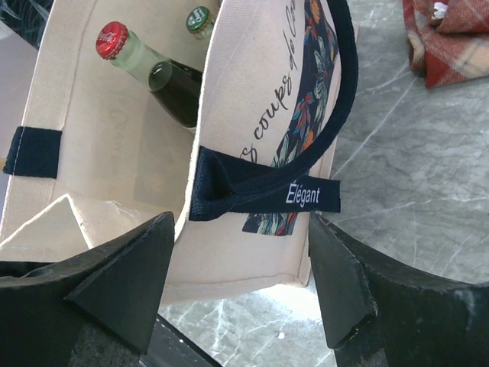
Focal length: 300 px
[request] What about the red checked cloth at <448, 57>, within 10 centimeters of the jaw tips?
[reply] No
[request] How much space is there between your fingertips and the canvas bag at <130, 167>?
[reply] 18.6 centimeters
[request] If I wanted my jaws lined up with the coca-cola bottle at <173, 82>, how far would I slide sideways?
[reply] 6.0 centimeters to the left
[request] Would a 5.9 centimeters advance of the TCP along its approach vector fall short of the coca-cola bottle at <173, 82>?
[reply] Yes
